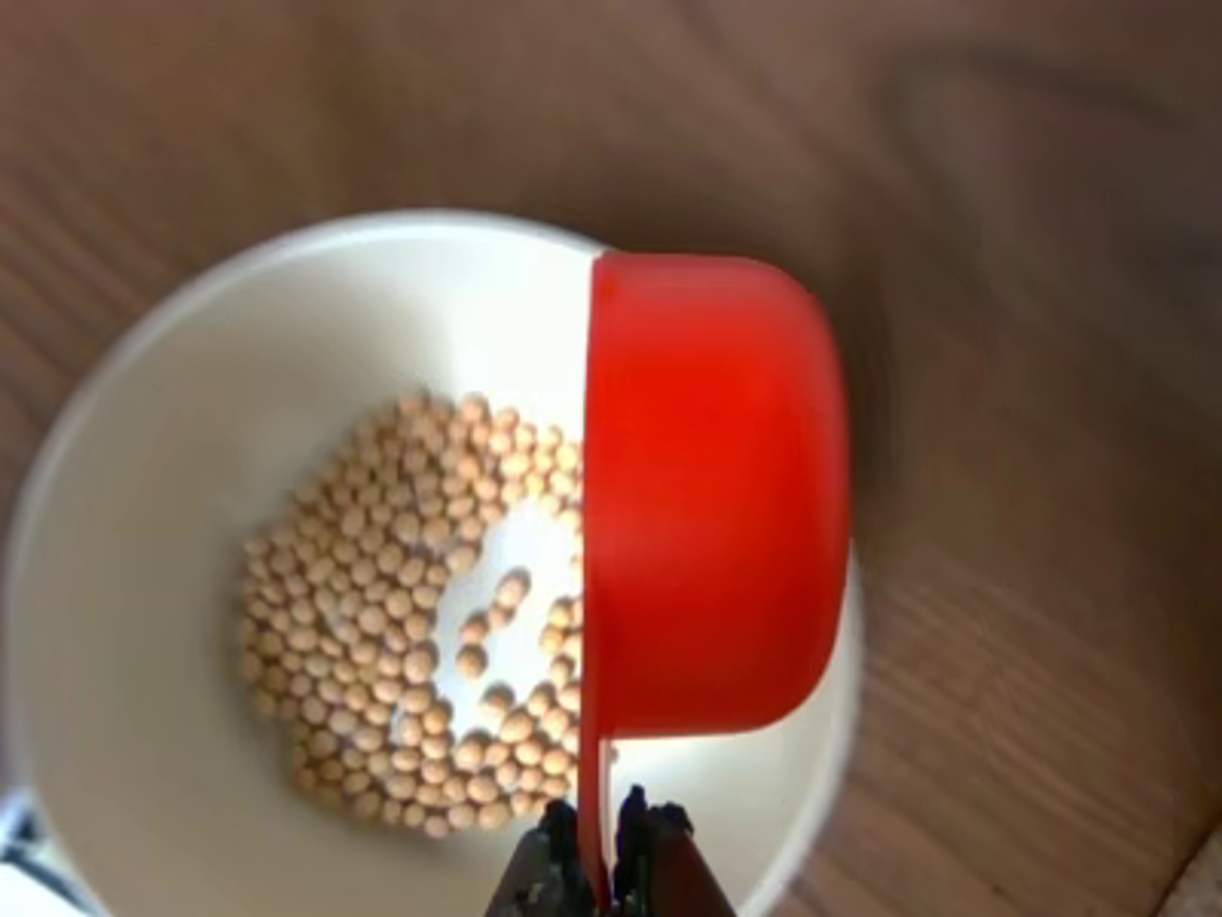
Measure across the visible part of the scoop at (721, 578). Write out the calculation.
Actual size ≈ 2.6 cm
Opposite edges: (585, 576), (845, 580)
Size in pixels = sqrt((845 - 585)^2 + (580 - 576)^2) = 260 px
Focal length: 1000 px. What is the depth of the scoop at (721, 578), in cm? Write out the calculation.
Depth = focal length * actual size / size in pixels = 1000 * 2.6 / 260 = 10.0 cm
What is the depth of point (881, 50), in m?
0.308
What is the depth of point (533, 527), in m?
0.257
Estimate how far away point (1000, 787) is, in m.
0.305
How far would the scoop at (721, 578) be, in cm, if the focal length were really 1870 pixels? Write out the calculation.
Depth = focal length * actual size / size in pixels = 1870 * 2.6 / 260 = 18.7 cm
